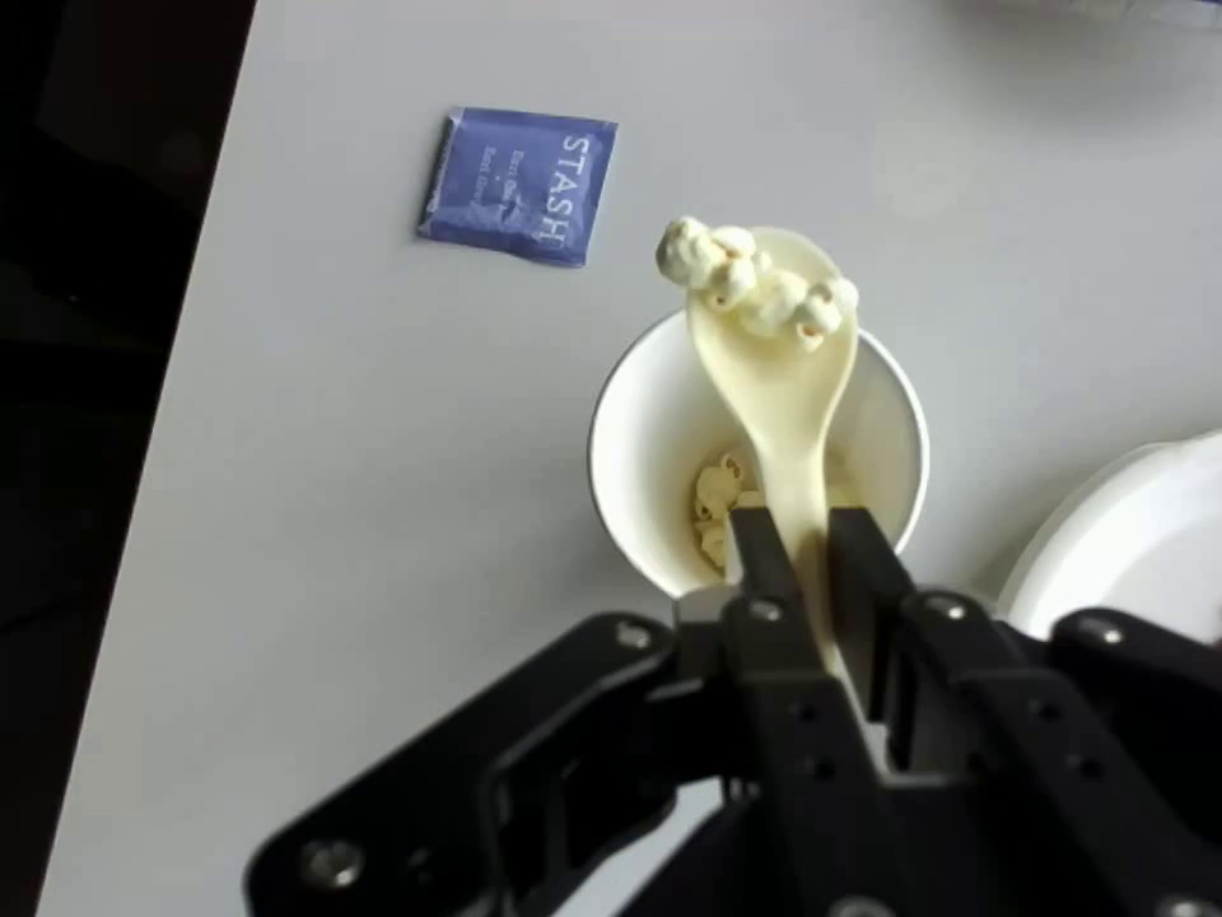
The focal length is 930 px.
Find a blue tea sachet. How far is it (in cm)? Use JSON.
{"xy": [514, 195], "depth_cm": 39.2}
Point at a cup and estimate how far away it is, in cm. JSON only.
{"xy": [662, 422], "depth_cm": 27.1}
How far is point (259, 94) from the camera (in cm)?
43.6
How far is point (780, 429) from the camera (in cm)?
17.4
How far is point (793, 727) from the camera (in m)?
0.095
